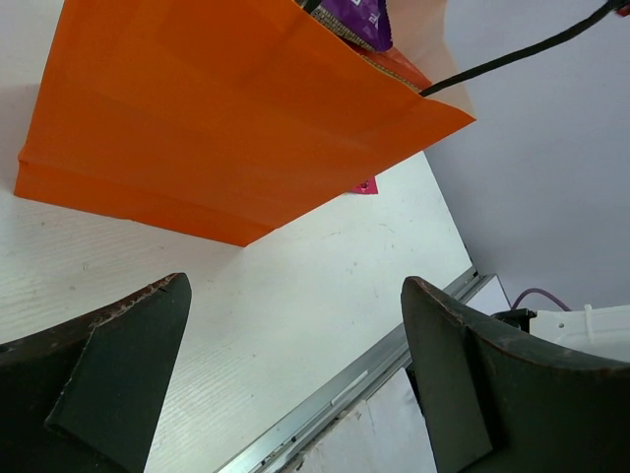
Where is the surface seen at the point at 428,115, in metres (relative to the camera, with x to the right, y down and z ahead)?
(0.067, -0.069, 0.213)

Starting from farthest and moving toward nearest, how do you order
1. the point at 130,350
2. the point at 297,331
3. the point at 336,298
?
1. the point at 336,298
2. the point at 297,331
3. the point at 130,350

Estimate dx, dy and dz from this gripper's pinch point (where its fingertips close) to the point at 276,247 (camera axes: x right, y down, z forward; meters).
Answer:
(-0.031, -0.008, 0.300)

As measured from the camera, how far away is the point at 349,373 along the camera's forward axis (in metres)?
0.465

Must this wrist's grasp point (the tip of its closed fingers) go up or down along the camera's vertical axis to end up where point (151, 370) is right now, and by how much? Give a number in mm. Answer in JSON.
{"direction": "down", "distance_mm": 22}

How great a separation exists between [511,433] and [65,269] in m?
0.326

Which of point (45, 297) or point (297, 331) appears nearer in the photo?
point (45, 297)

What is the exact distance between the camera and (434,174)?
32.07 inches

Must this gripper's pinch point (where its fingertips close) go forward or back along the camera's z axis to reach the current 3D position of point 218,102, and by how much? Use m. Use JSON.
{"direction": "forward", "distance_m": 0.048}

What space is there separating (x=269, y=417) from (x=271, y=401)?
1.5 cm

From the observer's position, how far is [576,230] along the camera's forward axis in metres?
0.681

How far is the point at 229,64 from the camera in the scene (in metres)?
0.172

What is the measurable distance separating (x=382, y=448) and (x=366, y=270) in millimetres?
223

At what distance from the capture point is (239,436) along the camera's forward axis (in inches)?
13.93

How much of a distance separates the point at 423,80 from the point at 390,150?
0.156 feet

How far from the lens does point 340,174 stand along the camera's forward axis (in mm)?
274

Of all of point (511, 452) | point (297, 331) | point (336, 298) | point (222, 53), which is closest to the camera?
point (511, 452)

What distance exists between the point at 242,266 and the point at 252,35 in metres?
0.281

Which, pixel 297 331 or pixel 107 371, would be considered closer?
pixel 107 371

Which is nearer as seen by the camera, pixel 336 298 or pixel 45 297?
pixel 45 297

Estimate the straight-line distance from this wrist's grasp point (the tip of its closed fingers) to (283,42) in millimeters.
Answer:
100

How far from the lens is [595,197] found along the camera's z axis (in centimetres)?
64.9

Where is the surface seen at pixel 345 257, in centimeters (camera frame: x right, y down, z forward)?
(5.0, 2.3, 52.2)

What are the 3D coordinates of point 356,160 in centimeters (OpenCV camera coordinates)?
(3.3, -5.3, 25.7)

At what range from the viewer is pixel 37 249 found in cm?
29.4

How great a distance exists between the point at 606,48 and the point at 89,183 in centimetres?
74.4

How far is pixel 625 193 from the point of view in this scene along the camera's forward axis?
24.46 inches
